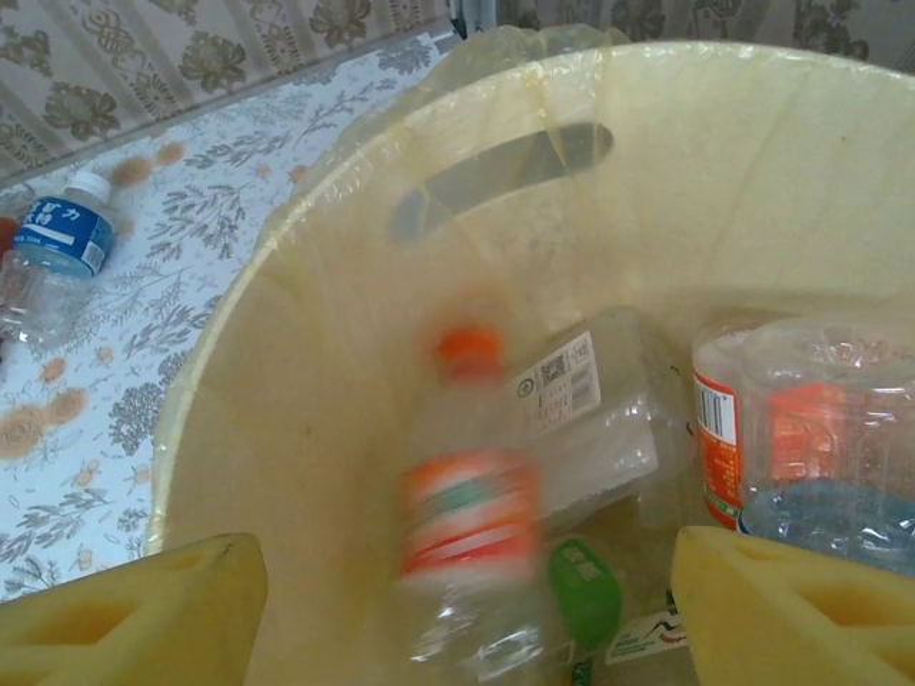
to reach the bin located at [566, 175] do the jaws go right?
yep

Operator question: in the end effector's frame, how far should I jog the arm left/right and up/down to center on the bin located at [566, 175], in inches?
Right by 1.6 inches and up by 1.6 inches.

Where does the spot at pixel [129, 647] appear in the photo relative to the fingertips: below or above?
Below.

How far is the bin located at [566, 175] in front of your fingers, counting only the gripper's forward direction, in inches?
Approximately 5.9 inches.

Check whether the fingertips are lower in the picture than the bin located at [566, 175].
Yep.

